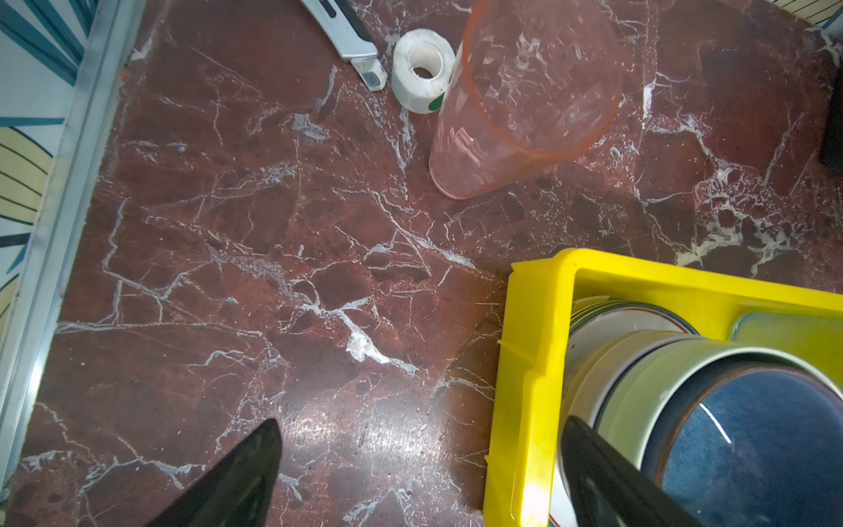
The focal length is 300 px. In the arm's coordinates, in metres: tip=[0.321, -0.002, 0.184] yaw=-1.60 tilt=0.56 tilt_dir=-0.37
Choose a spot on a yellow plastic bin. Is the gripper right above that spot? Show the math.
Yellow plastic bin: at (525, 343)
Going straight down, the gripper lands at: (379, 335)
Offset right in the picture ≈ 0.105 m
Offset up in the picture ≈ 0.001 m
Picture right, in the arm's axes = (cos(yaw), sin(yaw)) = (cos(-1.60), sin(-1.60)) = (-0.029, -1.000)
Picture up, in the arm's axes = (-sin(yaw), cos(yaw)) = (1.000, -0.029)
Move = offset right × picture right + offset up × picture up = 0.105 × (-0.029, -1.000) + 0.001 × (1.000, -0.029) = (-0.002, -0.105) m
Target = tip + move = (0.321, -0.002) + (-0.002, -0.105) = (0.319, -0.107) m
Length of the move = √((-0.002)² + (-0.105)²) = 0.105 m
Lined up (within 0.02 m)? 0.105 ≥ 0.02, so no
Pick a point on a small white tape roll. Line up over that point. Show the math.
Small white tape roll: at (423, 50)
Going straight down, the gripper lands at: (379, 335)
Offset right in the picture ≈ 0.033 m
Offset up in the picture ≈ 0.226 m
Picture right, in the arm's axes = (cos(yaw), sin(yaw)) = (cos(-1.60), sin(-1.60)) = (-0.029, -1.000)
Picture up, in the arm's axes = (-sin(yaw), cos(yaw)) = (1.000, -0.029)
Move = offset right × picture right + offset up × picture up = 0.033 × (-0.029, -1.000) + 0.226 × (1.000, -0.029) = (0.225, -0.040) m
Target = tip + move = (0.321, -0.002) + (0.225, -0.040) = (0.546, -0.042) m
Length of the move = √(0.225² + (-0.040)²) = 0.229 m
Already lined up (within 0.02 m)? 0.229 ≥ 0.02, so no
